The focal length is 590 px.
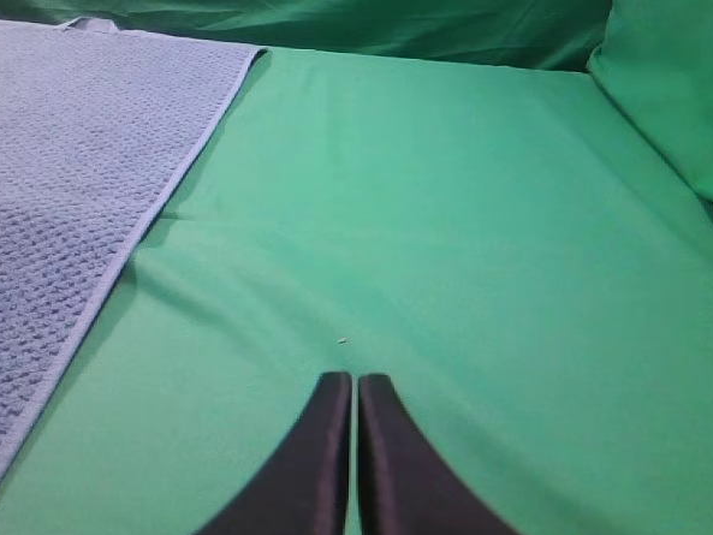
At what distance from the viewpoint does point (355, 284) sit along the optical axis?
0.353 m

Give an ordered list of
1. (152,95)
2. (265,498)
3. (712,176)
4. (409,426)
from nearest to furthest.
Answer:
(265,498)
(409,426)
(712,176)
(152,95)

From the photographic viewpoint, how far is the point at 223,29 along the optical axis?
704mm

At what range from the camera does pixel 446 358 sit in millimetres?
311

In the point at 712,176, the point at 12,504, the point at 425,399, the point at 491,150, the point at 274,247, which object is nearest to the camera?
the point at 12,504

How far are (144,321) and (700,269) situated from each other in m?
0.339

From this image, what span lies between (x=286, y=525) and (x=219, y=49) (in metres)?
0.652

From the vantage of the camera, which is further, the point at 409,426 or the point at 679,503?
the point at 679,503

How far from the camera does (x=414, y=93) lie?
585 millimetres

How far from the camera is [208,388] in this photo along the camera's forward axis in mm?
287

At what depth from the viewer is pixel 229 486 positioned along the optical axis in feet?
0.818

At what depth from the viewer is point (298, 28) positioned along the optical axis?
27.20 inches

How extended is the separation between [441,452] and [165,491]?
11.8cm

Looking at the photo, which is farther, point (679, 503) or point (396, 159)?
point (396, 159)

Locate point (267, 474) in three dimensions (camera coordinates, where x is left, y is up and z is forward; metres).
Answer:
(0.012, -0.028, 0.083)

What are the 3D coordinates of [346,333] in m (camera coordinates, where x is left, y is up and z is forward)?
(0.005, -0.036, 0.321)

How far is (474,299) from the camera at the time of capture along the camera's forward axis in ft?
1.144

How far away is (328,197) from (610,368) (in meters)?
0.215

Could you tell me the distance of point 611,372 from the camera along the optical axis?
0.311 meters

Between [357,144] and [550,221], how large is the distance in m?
0.170

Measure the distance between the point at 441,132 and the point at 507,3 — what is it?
0.235 m

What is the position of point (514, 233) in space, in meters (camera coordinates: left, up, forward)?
(-0.107, 0.023, 0.404)

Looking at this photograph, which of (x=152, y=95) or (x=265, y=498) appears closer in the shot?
(x=265, y=498)
